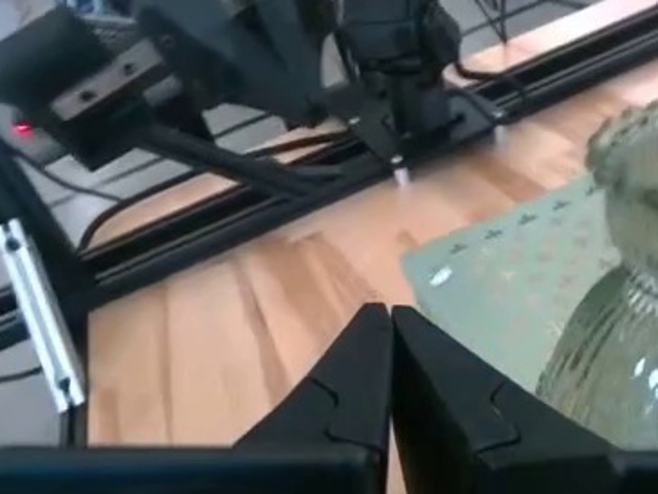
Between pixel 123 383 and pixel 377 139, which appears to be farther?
pixel 377 139

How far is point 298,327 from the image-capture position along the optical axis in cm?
43.2

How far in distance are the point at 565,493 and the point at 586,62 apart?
2.072 ft

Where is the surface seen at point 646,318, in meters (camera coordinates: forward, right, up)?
(0.138, 0.076, -0.017)

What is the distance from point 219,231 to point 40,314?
0.161 metres

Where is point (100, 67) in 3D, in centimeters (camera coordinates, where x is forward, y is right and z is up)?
(24.9, -9.8, 7.7)

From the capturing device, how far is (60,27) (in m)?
0.244

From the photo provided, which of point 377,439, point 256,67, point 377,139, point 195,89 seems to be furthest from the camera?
point 377,139

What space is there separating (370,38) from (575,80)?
0.728 ft

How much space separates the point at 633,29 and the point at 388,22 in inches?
12.41

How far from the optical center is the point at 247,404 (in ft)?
1.277

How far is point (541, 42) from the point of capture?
0.693 meters

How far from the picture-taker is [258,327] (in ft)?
1.458

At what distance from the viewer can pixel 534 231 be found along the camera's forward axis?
9.26 inches

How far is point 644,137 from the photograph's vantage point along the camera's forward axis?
0.379 ft

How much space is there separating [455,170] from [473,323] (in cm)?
34.1

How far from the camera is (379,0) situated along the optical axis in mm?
478

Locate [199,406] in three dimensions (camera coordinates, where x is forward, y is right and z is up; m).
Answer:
(0.400, -0.088, -0.108)

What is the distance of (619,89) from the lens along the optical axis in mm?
558

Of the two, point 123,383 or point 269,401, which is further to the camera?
point 123,383

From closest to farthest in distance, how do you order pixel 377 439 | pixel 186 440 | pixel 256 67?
pixel 377 439 → pixel 256 67 → pixel 186 440

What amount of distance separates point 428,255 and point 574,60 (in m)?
0.482

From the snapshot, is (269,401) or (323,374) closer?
(323,374)
